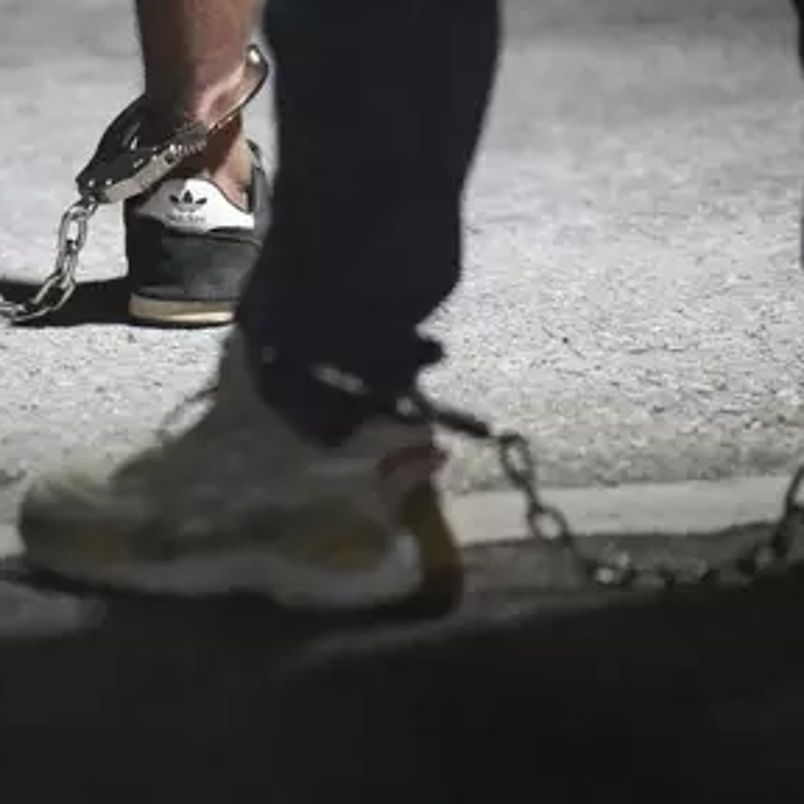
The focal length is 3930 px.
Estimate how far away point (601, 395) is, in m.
2.653
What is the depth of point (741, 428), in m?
2.560
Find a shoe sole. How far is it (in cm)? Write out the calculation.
Pixel: (297, 582)
Edges: (29, 565), (459, 565)
Span in pixels = 459 - 29 = 430 px
Actual span ≈ 25.5 cm
Depth = focal length * actual span / span in pixels = 3930 * 25.5 / 430 = 233.1 cm
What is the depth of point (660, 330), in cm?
277.6
